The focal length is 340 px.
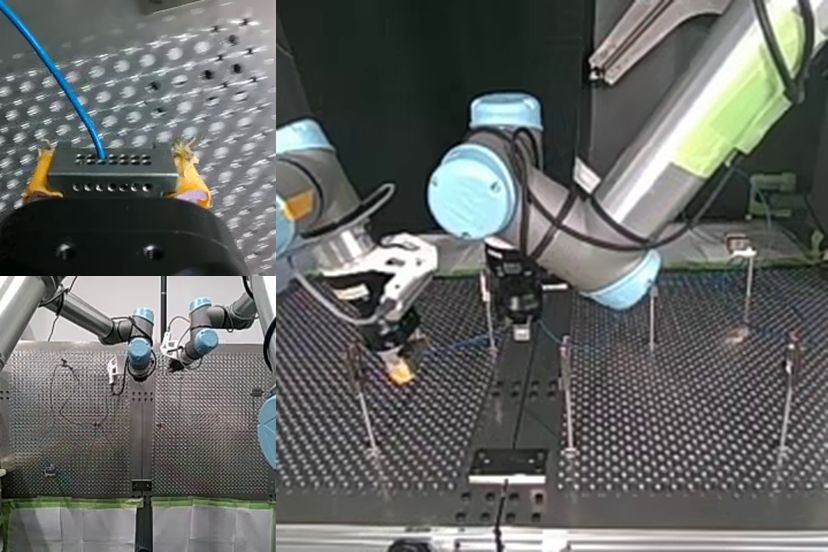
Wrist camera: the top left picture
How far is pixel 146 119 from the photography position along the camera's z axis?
0.273 m

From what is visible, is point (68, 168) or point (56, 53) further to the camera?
point (56, 53)

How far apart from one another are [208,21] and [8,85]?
0.537ft

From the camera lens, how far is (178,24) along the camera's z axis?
25.2 centimetres

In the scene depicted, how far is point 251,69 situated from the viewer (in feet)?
0.840

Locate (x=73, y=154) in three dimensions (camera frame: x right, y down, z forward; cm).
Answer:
(-2.3, 0.6, 12.0)

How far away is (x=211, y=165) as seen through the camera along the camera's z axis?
10.92 inches

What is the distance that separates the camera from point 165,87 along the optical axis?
26.5 cm

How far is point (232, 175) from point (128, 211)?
0.210 meters

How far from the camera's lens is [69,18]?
0.849 ft

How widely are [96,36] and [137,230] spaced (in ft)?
0.690

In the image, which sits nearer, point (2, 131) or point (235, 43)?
point (235, 43)

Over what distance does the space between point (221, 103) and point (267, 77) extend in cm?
3.6

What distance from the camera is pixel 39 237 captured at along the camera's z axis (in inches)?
2.87

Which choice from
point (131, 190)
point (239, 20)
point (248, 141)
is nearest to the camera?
point (131, 190)

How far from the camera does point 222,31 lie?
25.1 centimetres

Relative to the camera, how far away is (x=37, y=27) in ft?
0.863

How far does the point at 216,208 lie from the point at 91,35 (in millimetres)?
170

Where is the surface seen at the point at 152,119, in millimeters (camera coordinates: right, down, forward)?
(11, -15, 273)

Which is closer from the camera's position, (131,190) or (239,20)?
(131,190)

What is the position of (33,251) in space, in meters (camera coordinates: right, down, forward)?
(-0.021, 0.023, 0.069)

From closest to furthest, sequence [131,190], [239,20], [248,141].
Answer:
[131,190]
[239,20]
[248,141]
